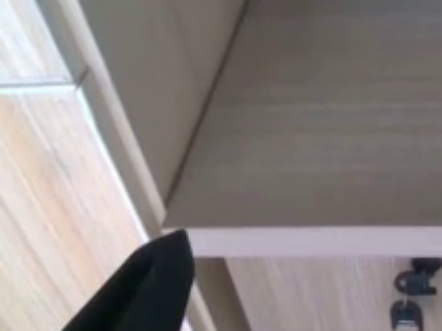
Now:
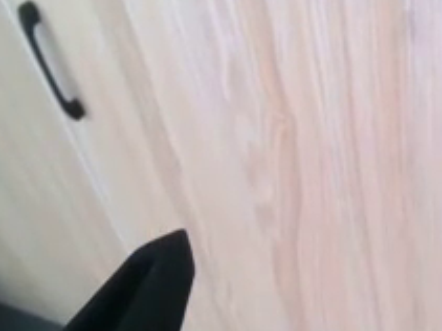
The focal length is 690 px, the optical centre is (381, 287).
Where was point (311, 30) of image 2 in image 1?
out of view
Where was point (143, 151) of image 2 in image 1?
out of view
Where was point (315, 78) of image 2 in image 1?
out of view
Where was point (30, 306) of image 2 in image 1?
out of view
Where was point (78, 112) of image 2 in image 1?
out of view
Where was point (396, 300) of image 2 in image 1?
out of view
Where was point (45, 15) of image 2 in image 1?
out of view
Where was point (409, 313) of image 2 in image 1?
out of view
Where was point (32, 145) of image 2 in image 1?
out of view
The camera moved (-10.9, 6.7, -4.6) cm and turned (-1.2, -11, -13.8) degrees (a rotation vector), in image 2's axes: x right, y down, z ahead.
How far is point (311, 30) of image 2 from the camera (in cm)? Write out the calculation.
Match in image 1: out of view, so can't triangulate
Depth ≈ 51.7 cm
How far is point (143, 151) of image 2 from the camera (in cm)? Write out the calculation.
Match in image 1: out of view, so can't triangulate
Depth ≈ 69.5 cm
